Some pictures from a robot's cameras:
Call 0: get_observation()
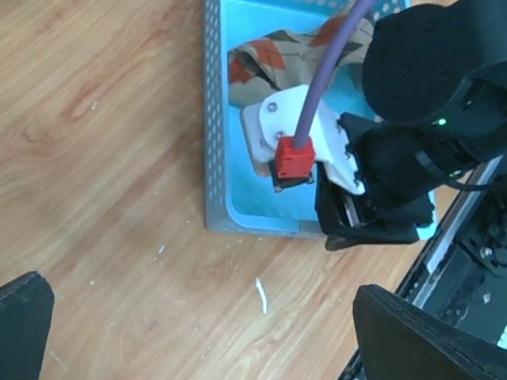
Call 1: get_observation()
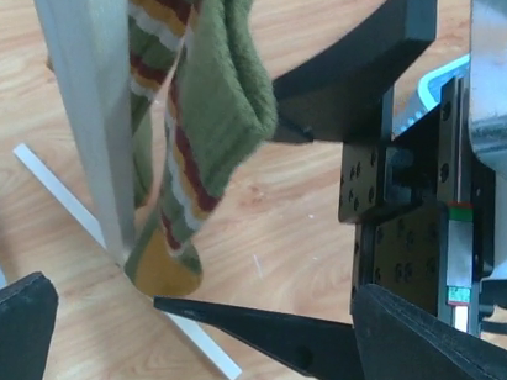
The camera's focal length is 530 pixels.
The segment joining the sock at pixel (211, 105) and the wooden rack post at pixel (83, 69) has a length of 0.04 m.
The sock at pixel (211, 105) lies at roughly 0.13 m from the camera.
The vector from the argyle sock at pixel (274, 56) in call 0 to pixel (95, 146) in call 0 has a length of 0.21 m.
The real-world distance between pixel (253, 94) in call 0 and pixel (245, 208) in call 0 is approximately 0.12 m.
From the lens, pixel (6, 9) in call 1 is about 0.51 m away.
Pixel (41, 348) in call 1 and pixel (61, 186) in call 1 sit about 0.35 m from each other.
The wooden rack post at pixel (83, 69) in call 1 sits 0.14 m from the camera.
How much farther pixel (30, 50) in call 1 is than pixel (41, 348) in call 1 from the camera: 0.37 m.
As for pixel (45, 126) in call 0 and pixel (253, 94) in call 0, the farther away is pixel (253, 94) in call 0.
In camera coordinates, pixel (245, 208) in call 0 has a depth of 0.53 m.
